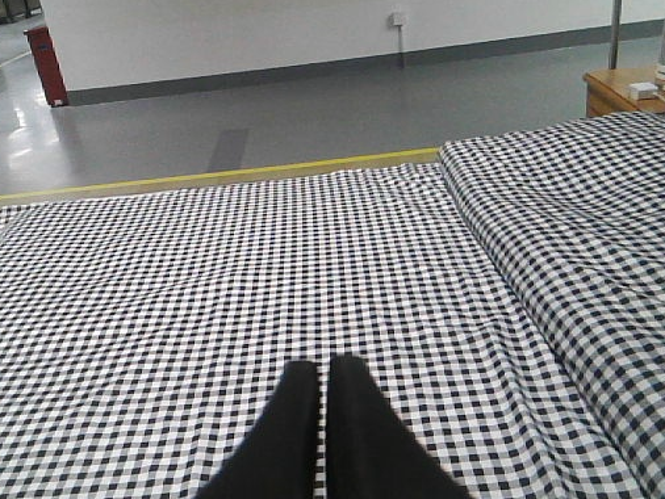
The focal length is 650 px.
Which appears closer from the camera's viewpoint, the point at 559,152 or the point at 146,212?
the point at 559,152

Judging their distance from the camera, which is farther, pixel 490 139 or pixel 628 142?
pixel 490 139

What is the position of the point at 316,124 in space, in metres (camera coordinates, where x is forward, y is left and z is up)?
(3.528, 0.091, 0.681)

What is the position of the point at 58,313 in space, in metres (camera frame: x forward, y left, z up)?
(1.068, 0.448, -0.104)

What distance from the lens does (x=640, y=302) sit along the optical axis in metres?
0.779

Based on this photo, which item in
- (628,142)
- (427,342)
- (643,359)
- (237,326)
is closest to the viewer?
(643,359)

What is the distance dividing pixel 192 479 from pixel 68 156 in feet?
10.483

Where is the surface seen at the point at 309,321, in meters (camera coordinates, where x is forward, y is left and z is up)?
(0.961, 0.034, -0.106)

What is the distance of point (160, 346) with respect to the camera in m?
0.947

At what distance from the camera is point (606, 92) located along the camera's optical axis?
1861 mm

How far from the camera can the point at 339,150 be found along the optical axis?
3109mm

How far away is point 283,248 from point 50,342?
0.413 m

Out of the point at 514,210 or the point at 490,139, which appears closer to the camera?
the point at 514,210

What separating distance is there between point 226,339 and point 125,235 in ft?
1.597

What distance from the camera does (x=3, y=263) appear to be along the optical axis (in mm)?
1263

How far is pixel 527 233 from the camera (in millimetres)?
986

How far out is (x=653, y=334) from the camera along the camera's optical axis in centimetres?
72.1

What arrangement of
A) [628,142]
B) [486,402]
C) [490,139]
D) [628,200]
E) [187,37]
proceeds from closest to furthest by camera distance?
[486,402], [628,200], [628,142], [490,139], [187,37]

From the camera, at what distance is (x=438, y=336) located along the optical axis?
88.9 centimetres

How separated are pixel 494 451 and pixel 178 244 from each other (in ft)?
2.477

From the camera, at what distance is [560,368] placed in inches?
31.15

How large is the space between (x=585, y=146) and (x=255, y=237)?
646mm

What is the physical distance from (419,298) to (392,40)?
375.9cm
